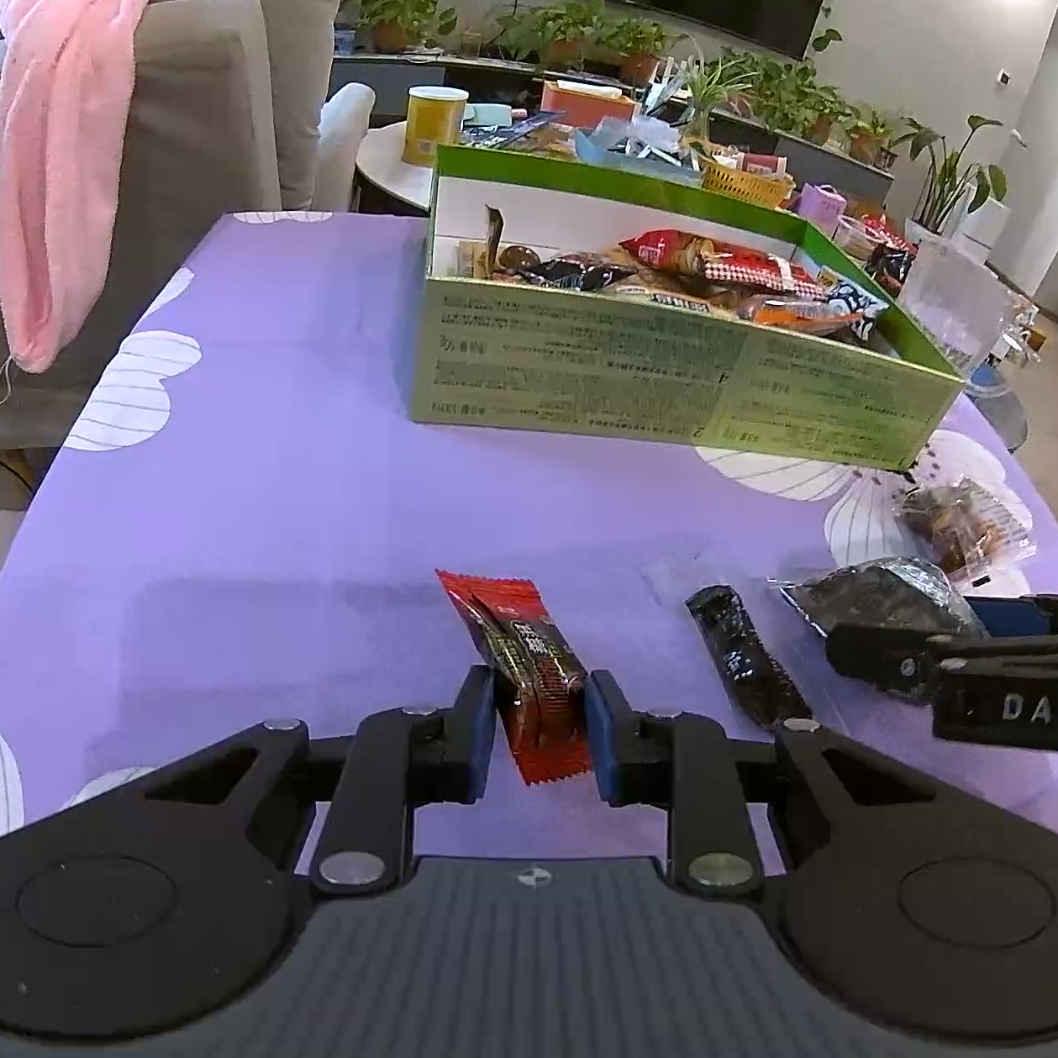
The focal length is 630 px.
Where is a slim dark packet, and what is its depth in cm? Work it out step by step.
Location: (745, 655)
Opposite edges: (720, 677), (765, 648)
Span in pixels = sqrt((765 - 720)**2 + (677 - 648)**2) = 54 px
Actual span ~ 1.8 cm
Distance from the camera = focal length * actual span / span in pixels = 630 * 1.8 / 54 = 21.0 cm
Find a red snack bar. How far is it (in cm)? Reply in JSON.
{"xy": [528, 655], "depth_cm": 14.6}
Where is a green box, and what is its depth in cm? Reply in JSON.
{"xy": [670, 377], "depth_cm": 25.7}
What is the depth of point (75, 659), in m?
0.16
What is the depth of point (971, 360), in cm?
35.9
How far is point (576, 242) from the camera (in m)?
0.40
